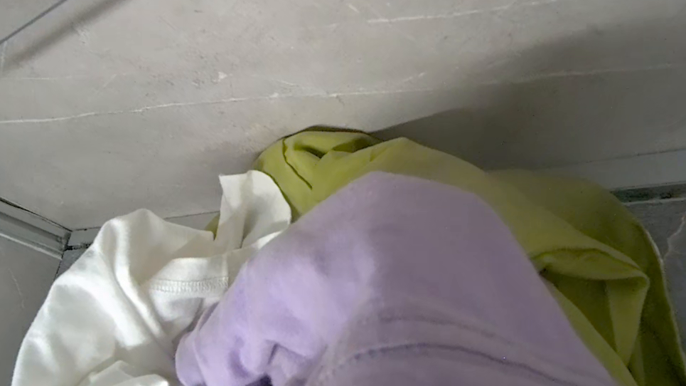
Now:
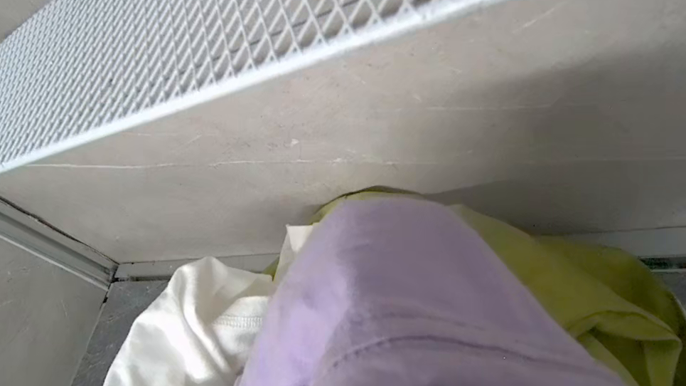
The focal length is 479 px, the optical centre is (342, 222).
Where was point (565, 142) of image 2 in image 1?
[530, 56]
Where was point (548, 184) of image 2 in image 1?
[514, 110]
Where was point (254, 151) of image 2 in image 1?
[180, 91]
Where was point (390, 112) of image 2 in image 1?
[324, 29]
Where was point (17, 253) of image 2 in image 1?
out of view
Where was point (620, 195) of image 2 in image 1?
[597, 118]
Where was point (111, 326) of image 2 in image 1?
hidden
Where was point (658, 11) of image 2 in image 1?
out of view
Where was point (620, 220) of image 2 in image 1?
[597, 149]
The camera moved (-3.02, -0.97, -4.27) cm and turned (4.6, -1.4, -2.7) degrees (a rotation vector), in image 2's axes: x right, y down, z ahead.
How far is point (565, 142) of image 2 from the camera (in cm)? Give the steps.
In image 1: (530, 56)
Lens distortion: small, but non-square pixels can throw off triangulation
Depth ≈ 29.1 cm
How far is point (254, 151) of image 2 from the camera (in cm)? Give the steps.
In image 1: (180, 91)
Lens distortion: small, but non-square pixels can throw off triangulation
Depth ≈ 38.0 cm
